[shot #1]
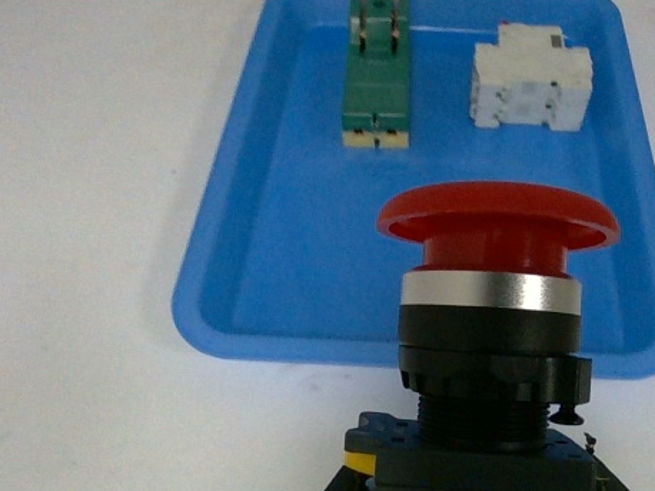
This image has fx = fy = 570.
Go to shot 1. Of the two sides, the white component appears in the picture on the right.
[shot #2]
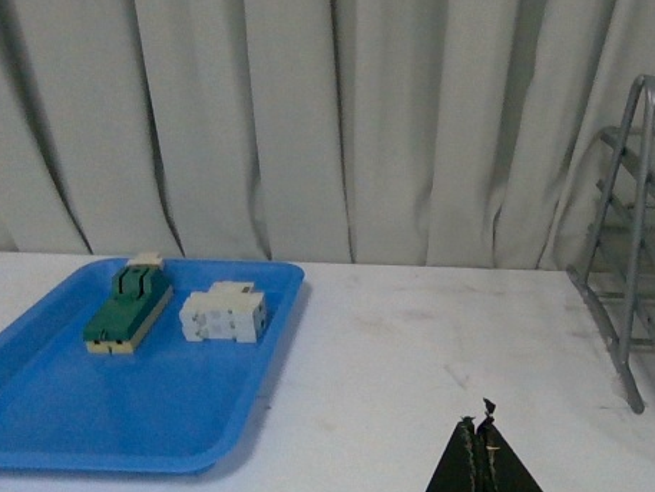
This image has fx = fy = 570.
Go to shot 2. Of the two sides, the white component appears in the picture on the left.
